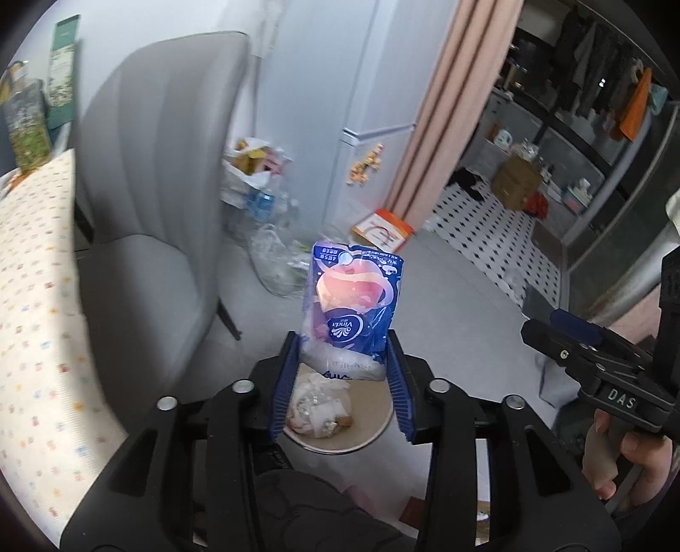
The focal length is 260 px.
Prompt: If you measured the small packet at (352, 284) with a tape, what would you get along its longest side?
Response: Roughly 7 centimetres.

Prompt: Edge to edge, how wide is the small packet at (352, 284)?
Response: Roughly 4 centimetres.

